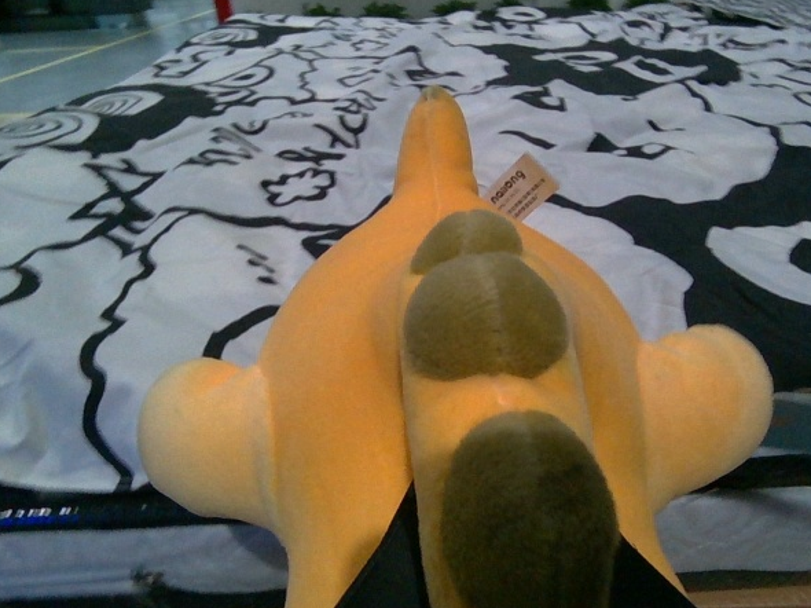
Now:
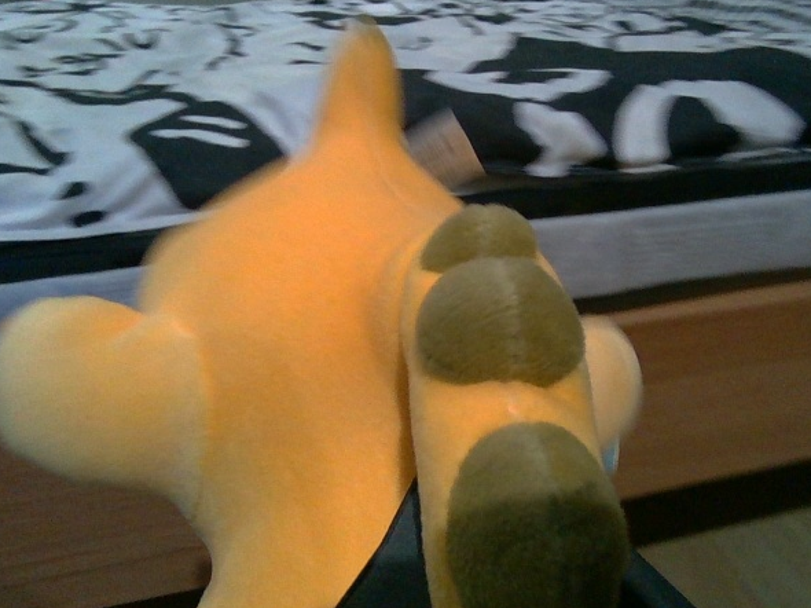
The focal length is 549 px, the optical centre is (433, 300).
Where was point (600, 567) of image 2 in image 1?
on the gripper
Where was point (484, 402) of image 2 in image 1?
moved
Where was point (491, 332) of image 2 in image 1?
moved
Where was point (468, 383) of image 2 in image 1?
moved
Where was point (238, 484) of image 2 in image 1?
moved
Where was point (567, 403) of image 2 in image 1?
on the gripper
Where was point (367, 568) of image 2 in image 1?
on the gripper
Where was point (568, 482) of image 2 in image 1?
on the gripper
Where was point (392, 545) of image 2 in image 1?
on the gripper
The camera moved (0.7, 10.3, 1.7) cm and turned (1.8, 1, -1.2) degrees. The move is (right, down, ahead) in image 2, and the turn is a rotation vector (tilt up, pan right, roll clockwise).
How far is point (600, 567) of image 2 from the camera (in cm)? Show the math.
Match in image 1: it moves with the camera, so can't triangulate
Depth ≈ 5.5 cm
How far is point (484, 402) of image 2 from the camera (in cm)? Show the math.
Match in image 1: it moved, so can't triangulate
Depth ≈ 6.7 cm
